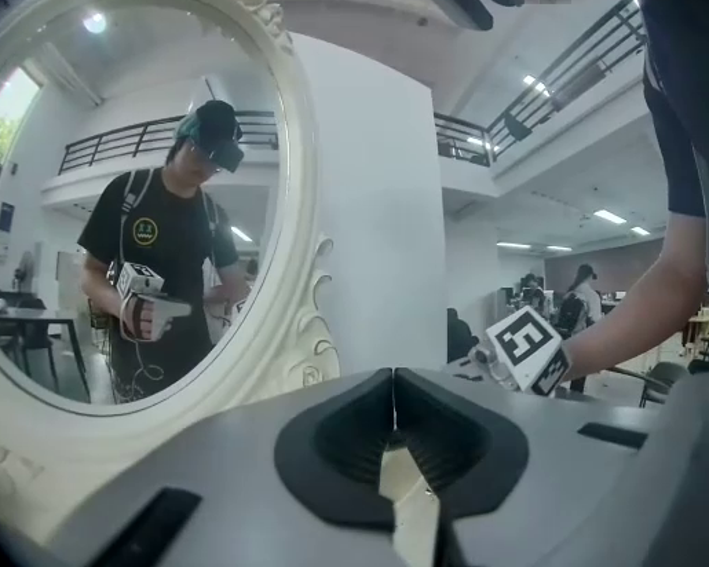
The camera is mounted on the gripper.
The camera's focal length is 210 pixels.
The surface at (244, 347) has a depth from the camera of 237 millimetres.
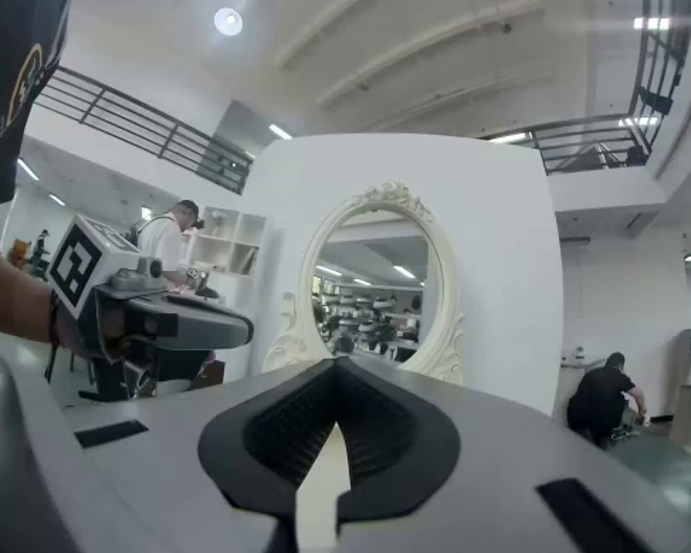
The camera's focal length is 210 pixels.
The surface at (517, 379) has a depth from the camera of 718 millimetres.
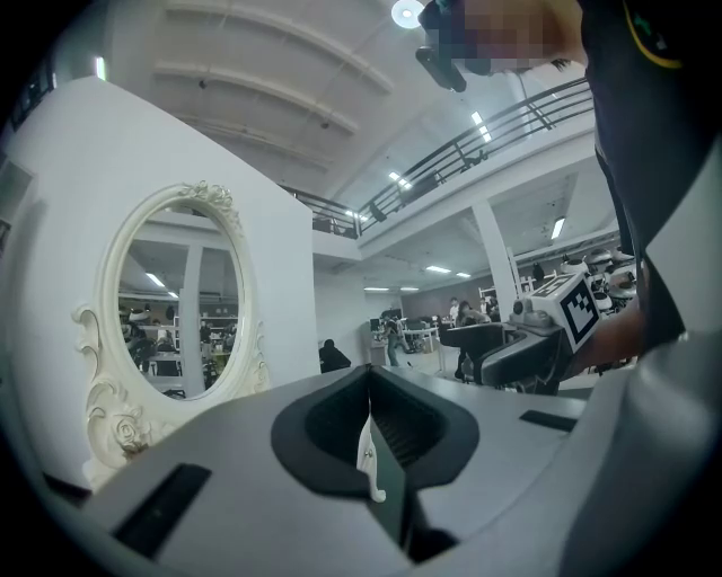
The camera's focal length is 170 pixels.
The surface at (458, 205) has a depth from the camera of 2211 millimetres.
